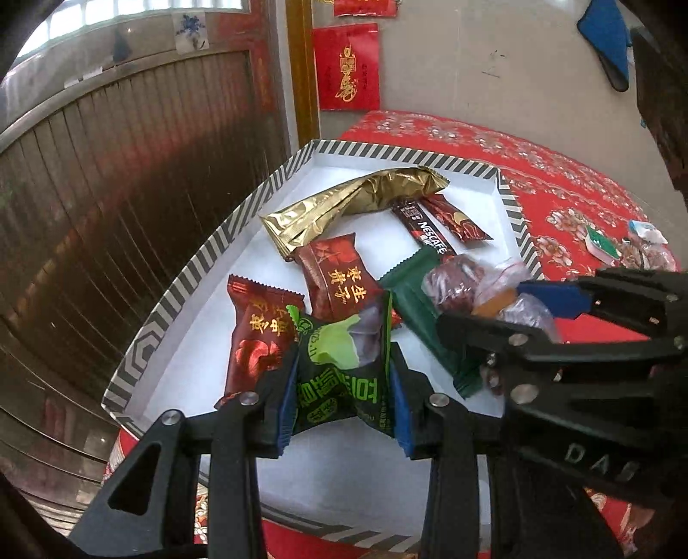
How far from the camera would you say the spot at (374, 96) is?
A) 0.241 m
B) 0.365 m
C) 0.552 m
C
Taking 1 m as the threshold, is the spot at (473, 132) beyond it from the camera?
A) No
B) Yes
A
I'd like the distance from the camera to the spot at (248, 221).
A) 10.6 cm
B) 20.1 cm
B
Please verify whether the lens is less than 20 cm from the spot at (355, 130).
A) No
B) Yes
A
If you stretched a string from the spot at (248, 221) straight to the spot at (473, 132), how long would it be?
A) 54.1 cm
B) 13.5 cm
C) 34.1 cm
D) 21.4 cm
A
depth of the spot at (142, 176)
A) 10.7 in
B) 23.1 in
A
